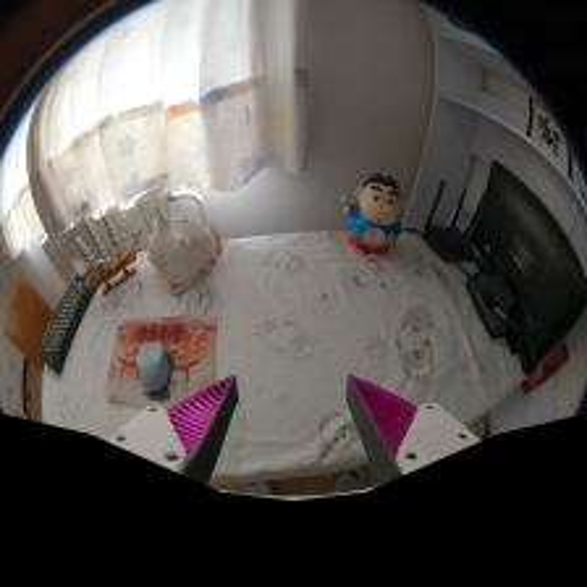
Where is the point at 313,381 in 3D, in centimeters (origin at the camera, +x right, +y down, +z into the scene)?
(3.5, 16.0, 39.2)

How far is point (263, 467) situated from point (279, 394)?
139 millimetres

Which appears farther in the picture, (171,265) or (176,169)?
(176,169)

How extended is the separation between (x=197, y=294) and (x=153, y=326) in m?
0.129

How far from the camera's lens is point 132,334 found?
0.414 metres

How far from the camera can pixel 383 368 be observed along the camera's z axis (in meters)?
0.407

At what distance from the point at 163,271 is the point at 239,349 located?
0.866 feet

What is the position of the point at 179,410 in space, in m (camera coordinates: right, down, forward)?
(-0.060, 0.062, 0.098)

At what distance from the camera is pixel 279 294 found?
1.668ft

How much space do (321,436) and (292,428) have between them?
2.00 inches

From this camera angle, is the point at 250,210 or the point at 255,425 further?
the point at 250,210

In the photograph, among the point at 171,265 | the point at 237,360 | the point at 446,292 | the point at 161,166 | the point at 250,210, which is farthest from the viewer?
the point at 250,210

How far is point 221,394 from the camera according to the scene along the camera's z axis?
0.402 ft

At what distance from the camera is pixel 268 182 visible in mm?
741

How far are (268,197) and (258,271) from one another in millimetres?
380

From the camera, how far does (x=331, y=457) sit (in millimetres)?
304

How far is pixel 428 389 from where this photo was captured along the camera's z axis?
374 millimetres

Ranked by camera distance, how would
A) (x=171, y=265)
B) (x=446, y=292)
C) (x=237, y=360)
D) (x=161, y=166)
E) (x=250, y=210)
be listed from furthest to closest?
1. (x=250, y=210)
2. (x=161, y=166)
3. (x=446, y=292)
4. (x=171, y=265)
5. (x=237, y=360)

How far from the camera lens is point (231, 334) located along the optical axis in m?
0.442

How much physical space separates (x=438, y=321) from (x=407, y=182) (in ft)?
1.960

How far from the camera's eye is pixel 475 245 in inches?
22.28

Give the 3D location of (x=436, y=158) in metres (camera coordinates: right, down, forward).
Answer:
(0.549, -0.516, 0.634)

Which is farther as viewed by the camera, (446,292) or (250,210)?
(250,210)
